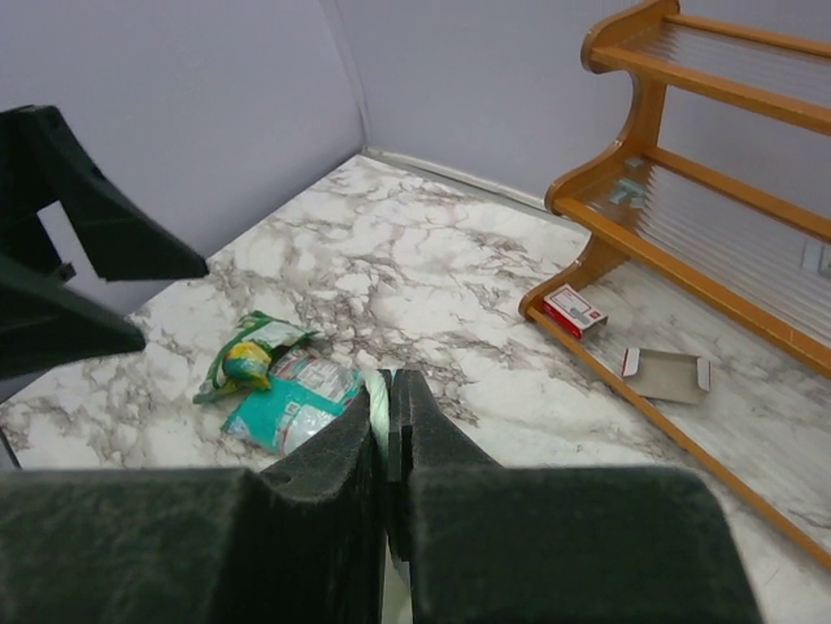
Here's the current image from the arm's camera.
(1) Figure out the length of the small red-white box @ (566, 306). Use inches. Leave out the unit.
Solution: 2.7
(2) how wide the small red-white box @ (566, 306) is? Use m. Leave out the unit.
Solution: 0.042
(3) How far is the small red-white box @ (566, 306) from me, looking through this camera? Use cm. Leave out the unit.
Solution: 58.9
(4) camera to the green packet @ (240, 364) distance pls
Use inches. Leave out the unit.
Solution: 22.0
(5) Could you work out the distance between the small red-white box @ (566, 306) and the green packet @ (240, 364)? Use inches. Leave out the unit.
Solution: 14.7
